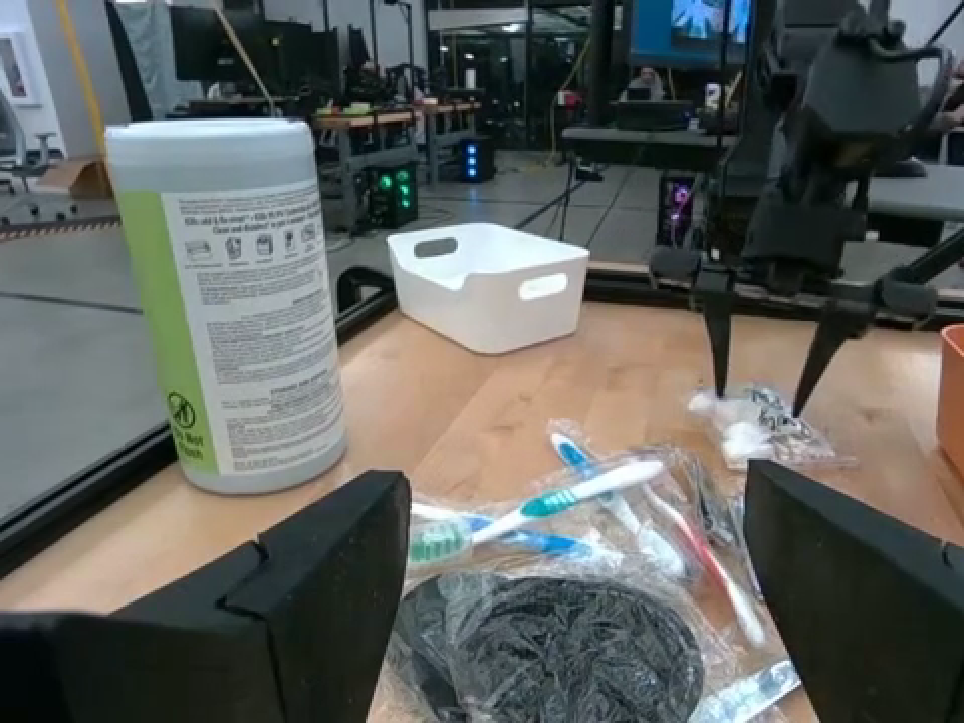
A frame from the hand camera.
[request] please estimate depth for the canister at (x=225, y=302)
[reply] 34.9 centimetres
[request] need width of the canister at (x=225, y=302)
[reply] 10.1 centimetres
[request] Give the true size of the canister at (x=225, y=302) along its longest axis.
[reply] 21.3 centimetres
